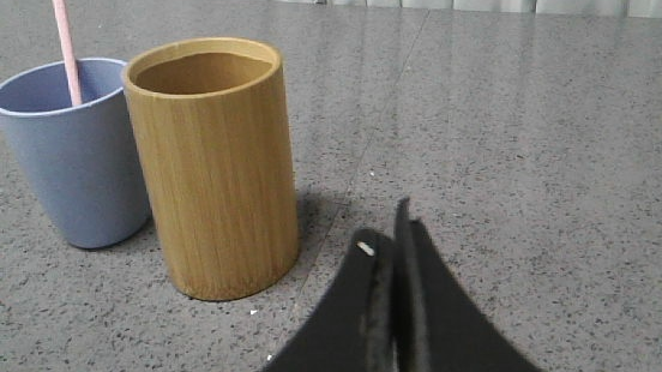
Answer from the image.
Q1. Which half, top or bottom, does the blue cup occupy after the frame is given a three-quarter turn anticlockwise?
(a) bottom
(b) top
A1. (b)

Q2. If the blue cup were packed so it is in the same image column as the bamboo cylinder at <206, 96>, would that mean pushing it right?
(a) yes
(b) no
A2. (a)

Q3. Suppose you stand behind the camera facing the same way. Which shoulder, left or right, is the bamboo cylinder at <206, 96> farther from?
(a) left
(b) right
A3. (b)

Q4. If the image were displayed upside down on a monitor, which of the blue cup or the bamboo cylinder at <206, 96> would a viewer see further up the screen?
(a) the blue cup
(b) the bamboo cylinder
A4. (a)

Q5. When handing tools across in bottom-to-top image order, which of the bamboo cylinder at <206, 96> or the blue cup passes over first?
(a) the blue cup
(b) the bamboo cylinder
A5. (a)

